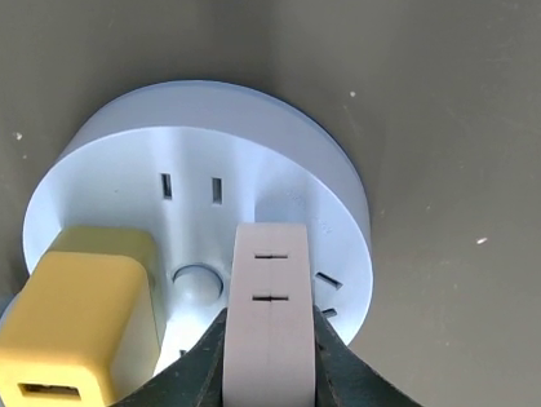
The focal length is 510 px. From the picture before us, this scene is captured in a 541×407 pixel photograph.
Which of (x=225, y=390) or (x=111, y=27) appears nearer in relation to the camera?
(x=225, y=390)

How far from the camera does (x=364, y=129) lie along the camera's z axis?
0.474ft

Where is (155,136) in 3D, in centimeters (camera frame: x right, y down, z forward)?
(-2.6, -1.5, 11.9)

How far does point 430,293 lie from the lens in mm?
177

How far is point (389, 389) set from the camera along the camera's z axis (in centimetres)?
8.5

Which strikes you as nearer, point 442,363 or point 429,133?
point 429,133

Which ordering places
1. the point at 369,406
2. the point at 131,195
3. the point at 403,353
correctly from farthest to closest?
the point at 403,353 > the point at 131,195 > the point at 369,406

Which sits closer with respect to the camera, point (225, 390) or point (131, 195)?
point (225, 390)

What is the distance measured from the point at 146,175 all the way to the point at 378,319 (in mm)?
107

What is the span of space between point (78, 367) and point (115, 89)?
0.08 metres

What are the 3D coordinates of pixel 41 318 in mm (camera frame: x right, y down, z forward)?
(-48, 24, 106)

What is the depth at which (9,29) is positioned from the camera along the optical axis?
0.451 feet

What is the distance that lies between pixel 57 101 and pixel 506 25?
122 mm

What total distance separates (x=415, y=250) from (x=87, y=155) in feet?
0.34

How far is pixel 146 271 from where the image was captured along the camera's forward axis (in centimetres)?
12.3

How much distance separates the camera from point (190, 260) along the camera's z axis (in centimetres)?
13.7

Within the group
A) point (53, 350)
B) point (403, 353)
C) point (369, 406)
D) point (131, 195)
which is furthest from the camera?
point (403, 353)

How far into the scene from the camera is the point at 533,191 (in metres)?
0.15

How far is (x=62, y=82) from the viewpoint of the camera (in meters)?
0.14

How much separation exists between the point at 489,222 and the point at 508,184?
15 millimetres

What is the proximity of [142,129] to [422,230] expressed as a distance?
0.09m

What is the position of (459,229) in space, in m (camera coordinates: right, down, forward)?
(0.061, 0.008, 0.160)

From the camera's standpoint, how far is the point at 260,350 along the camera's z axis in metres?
0.09
